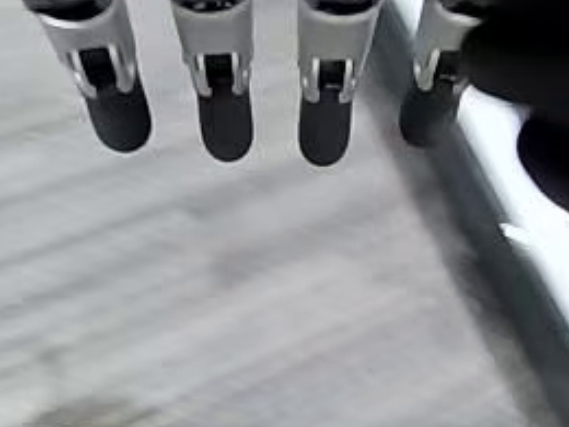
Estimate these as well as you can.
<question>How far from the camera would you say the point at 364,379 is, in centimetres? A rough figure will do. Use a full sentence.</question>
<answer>The point at 364,379 has a depth from the camera of 65 centimetres.</answer>
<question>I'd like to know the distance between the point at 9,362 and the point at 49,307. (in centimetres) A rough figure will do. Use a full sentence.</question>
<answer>Measured in 3D, the distance from the point at 9,362 to the point at 49,307 is 6 centimetres.</answer>
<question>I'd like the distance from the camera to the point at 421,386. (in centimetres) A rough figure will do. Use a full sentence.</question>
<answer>The point at 421,386 appears at a camera distance of 66 centimetres.</answer>
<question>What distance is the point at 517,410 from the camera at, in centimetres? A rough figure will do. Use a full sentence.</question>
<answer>The distance from the camera to the point at 517,410 is 67 centimetres.</answer>
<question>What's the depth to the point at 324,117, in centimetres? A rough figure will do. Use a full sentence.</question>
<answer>Looking through the camera, the point at 324,117 is about 18 centimetres away.</answer>
